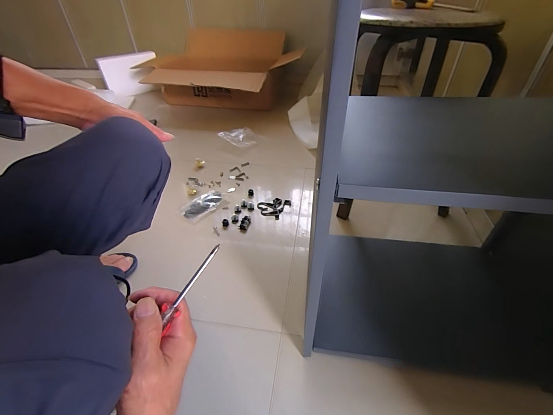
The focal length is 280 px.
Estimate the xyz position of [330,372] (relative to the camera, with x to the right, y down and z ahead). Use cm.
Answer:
(9.1, 28.0, 46.8)

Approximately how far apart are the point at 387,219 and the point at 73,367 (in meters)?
0.78

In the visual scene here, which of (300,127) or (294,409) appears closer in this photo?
(294,409)

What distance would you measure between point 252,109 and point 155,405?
1376mm

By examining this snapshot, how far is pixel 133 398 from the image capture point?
8.88 inches

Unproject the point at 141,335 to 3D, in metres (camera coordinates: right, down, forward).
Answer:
(-0.116, 0.111, 0.239)

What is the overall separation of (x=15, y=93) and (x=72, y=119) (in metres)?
0.07

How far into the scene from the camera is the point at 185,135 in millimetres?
1184

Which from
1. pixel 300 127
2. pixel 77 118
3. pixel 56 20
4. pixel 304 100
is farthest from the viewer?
pixel 56 20

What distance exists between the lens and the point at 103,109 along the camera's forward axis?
0.43m

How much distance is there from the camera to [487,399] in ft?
1.45

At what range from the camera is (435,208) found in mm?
775

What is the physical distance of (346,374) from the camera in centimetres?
46.3

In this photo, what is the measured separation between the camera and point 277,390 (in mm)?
452

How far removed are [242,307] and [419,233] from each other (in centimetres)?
52.2

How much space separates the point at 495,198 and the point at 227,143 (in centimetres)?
99.2

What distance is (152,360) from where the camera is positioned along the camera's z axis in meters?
0.23

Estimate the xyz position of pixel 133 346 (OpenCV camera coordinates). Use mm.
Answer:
(-122, 119, 237)

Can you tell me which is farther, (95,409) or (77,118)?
(77,118)

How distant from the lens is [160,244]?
70.4 cm

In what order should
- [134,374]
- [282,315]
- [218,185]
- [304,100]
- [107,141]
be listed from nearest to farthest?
[134,374] → [107,141] → [282,315] → [218,185] → [304,100]

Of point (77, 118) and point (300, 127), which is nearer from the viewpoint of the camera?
point (77, 118)

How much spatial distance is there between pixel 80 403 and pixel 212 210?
63.9 centimetres
